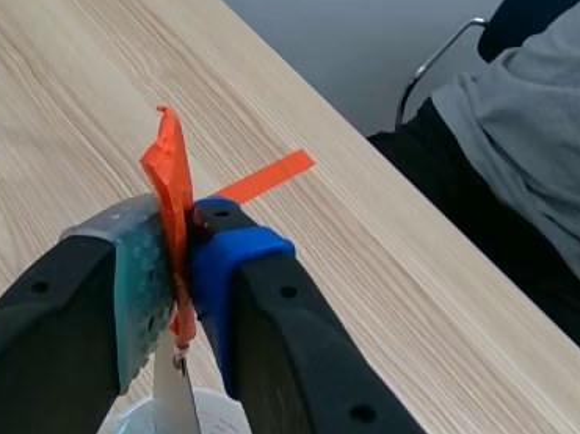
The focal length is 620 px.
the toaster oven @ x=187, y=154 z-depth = Toaster oven not found.
est. distance the surface at x=319, y=414 to the orange tag @ x=166, y=171 = 6.2 centimeters.
